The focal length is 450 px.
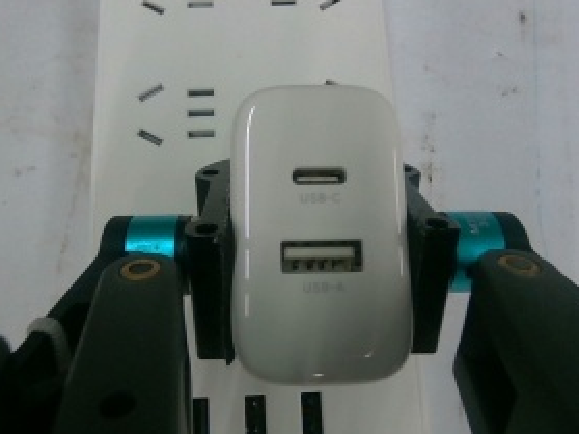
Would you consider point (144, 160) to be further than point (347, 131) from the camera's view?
Yes

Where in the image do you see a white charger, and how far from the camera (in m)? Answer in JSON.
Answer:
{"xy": [320, 229], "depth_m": 0.088}

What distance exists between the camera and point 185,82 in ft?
0.425

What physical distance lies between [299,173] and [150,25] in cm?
7.7

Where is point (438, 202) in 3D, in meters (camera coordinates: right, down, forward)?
(0.051, -0.005, 0.157)

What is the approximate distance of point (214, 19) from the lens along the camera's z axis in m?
0.135

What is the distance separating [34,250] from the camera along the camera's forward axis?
14.5 centimetres

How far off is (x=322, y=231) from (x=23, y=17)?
15.1 cm

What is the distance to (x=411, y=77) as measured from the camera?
168mm

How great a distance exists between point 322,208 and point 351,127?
0.019 meters

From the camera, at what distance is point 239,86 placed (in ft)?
0.428

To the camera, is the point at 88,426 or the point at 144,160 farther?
the point at 144,160

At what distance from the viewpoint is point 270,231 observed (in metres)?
0.088

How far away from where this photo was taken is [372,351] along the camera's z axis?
0.277 feet

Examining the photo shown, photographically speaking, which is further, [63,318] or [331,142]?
[331,142]

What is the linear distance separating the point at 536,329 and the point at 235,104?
9.5 cm

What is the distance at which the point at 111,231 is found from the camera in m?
0.087

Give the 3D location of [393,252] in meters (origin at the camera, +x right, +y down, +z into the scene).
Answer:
(0.020, 0.007, 0.087)
